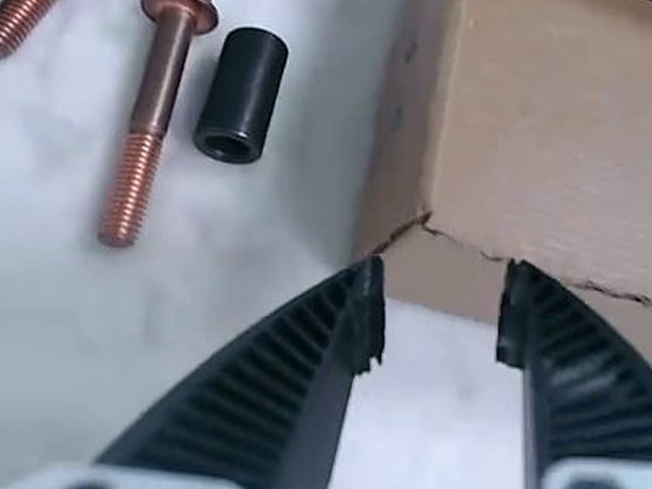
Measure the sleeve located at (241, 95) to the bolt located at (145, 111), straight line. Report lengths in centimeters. Approximately 2.3 cm.
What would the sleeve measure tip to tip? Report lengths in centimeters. Approximately 3.6 cm.
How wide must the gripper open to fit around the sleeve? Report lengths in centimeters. Approximately 1.6 cm.
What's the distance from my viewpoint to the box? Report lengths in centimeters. Approximately 16.1 cm.
